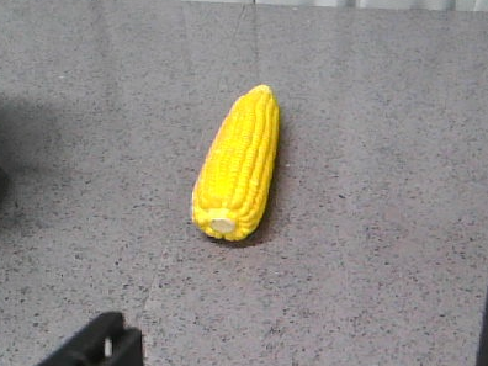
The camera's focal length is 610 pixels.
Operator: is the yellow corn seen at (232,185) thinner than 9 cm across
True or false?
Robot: True.
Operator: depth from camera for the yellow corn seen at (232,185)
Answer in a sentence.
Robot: The yellow corn seen at (232,185) appears at a camera distance of 15.9 in.
